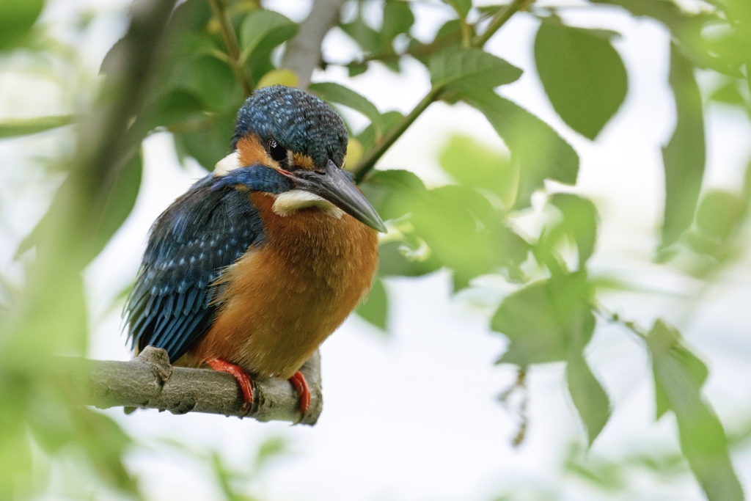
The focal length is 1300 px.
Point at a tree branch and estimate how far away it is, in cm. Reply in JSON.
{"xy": [196, 389], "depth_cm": 43.5}
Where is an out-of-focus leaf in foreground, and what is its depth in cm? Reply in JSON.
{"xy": [683, 150], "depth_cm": 42.2}
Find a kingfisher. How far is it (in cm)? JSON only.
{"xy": [260, 250], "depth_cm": 51.2}
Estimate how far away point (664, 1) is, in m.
0.431
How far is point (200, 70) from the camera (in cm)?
50.3
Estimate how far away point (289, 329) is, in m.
0.503
